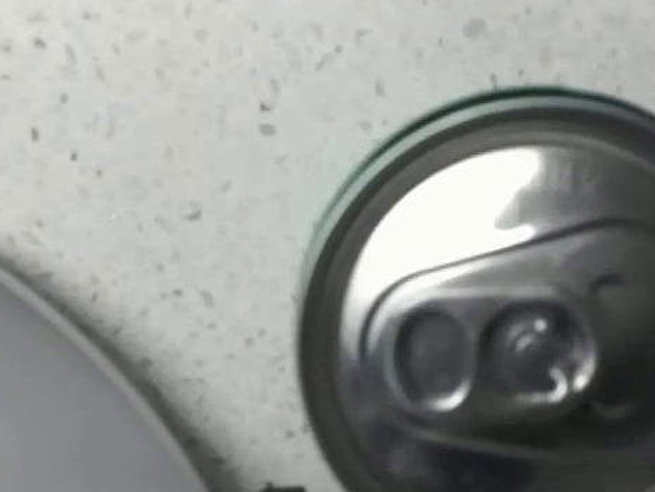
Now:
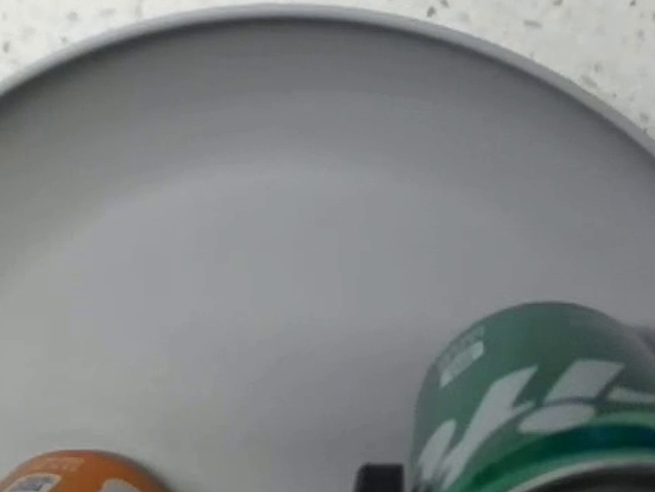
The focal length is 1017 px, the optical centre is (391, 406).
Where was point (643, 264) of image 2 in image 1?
[88, 440]
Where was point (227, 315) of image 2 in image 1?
out of view
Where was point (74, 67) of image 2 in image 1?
out of view
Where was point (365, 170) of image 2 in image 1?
out of view
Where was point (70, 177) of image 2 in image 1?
out of view
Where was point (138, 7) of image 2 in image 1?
out of view
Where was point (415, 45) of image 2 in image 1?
out of view
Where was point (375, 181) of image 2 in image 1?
out of view
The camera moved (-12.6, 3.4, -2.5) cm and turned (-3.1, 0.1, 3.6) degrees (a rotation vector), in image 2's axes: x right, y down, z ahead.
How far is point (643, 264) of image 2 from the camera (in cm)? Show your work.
In image 1: (88, 440)
Lens distortion: small
Without the rotation = (88, 440) rotated by (3.1, -0.1, -3.6) degrees = (87, 404)
Shift in x = 87 - 643 = -556 px
Pixels from centre = 87 - 391 = -304 px
Depth = (focal length * move right - pixels from centre * move ahead) / shift = (1017 * (-12.6) - (-304) * (-2.5)) / (-556) = (-12814.2 - 760) / (-556) = -13574.2 / (-556) = 24.4 cm
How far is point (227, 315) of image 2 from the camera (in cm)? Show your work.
In image 1: out of view, so can't triangulate
Estimated depth ~ 25.4 cm
